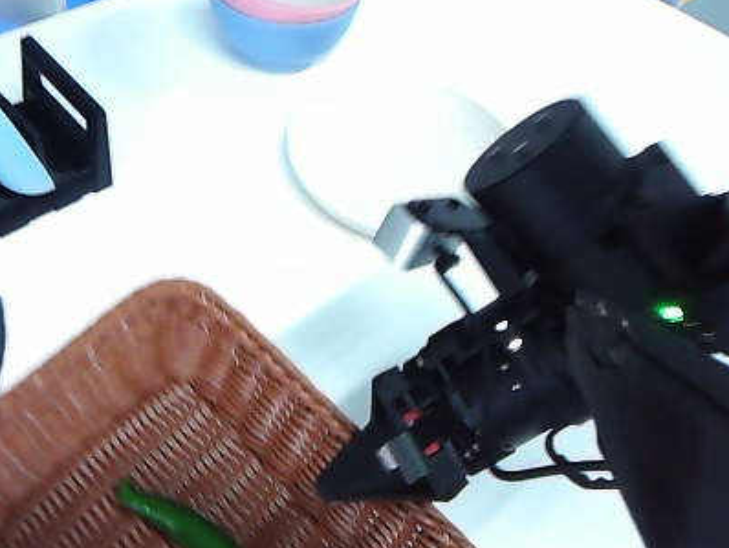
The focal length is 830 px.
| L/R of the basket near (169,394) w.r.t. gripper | Left |
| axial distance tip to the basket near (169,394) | 32 centimeters |
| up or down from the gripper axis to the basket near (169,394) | Down |
